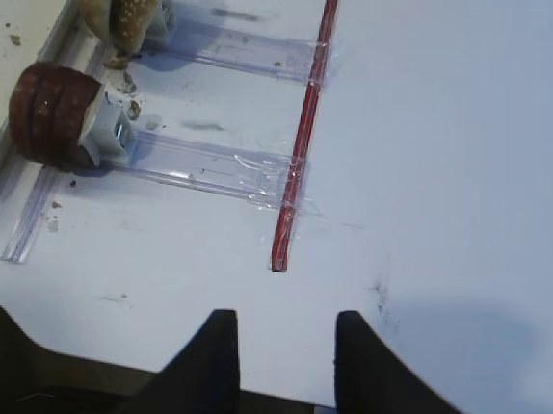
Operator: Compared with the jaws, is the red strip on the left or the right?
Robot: I'd say right.
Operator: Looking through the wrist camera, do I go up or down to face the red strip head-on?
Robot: It has to go up to point at the red strip.
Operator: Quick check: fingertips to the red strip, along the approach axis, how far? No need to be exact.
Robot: Estimated 30 cm.
